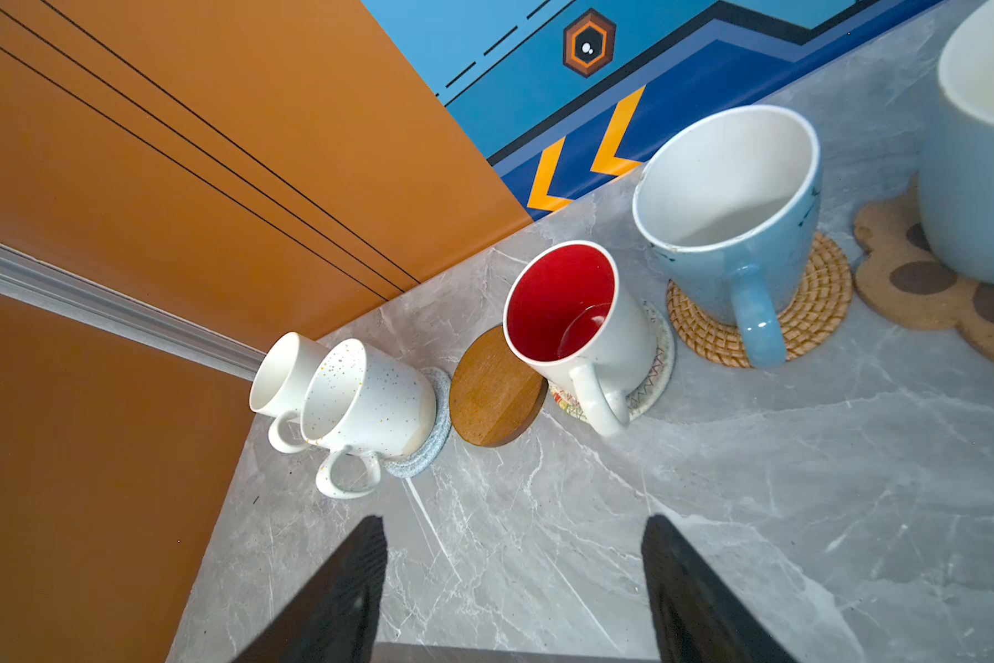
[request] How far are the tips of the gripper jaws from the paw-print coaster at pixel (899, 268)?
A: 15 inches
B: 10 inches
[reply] B
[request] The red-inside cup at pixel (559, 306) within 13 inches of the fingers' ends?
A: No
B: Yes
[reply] B
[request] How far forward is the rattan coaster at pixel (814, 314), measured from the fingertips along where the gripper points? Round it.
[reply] 6 inches.
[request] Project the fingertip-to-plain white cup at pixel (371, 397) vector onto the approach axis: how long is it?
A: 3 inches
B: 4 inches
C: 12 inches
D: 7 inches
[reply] D
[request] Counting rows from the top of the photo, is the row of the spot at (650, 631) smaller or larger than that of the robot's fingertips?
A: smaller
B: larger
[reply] B
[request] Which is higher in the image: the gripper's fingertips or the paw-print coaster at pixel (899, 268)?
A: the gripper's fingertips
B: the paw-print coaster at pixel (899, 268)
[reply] B
